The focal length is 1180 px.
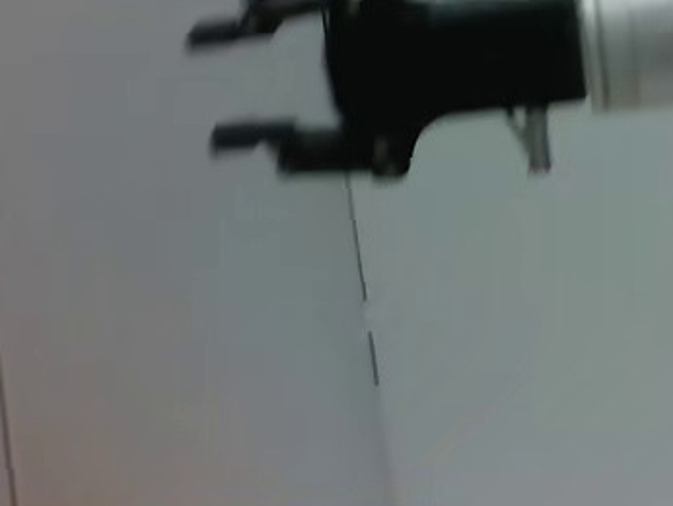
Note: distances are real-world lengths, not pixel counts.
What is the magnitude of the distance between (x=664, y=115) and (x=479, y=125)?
141 mm

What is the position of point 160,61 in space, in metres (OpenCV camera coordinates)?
(-0.113, -0.124, 0.765)

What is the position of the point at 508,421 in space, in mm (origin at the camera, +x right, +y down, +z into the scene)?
(133, 130, 918)

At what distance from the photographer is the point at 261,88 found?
2.856 ft

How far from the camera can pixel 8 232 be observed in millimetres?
630

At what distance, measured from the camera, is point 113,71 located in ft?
2.369

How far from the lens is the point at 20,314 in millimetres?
631

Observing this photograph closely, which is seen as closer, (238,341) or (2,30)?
(2,30)

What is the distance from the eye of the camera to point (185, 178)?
77.3 centimetres

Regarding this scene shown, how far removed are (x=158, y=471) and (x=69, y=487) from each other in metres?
0.075

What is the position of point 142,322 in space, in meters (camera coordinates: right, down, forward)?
(-0.115, 0.041, 0.717)

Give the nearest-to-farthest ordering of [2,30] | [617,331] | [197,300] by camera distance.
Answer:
1. [2,30]
2. [197,300]
3. [617,331]

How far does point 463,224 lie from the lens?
923 millimetres

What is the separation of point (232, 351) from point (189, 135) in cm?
14.6

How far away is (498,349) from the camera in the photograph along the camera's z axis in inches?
36.11

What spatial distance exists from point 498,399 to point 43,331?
0.401m

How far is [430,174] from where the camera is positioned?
93.2 cm

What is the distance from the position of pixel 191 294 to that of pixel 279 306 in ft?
0.343

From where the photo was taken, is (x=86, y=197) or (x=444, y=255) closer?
(x=86, y=197)

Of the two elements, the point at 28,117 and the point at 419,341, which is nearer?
the point at 28,117

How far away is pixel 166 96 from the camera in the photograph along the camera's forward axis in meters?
0.765

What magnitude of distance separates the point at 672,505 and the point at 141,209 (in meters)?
0.443

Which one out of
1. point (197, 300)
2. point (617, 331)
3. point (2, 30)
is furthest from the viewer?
point (617, 331)
